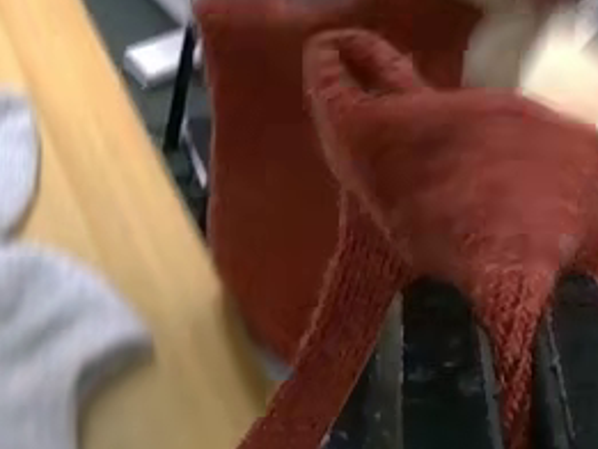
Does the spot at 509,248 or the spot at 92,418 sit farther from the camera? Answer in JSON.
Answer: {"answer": "spot at 92,418"}
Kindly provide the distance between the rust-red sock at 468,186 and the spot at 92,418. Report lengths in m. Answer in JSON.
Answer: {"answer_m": 0.195}
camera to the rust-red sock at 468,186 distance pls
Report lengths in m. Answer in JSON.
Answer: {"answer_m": 0.087}
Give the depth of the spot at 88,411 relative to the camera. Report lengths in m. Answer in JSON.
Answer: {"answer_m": 0.260}
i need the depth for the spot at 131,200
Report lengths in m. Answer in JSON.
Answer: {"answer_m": 0.311}
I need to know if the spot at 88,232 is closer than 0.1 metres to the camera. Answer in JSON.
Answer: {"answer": false}
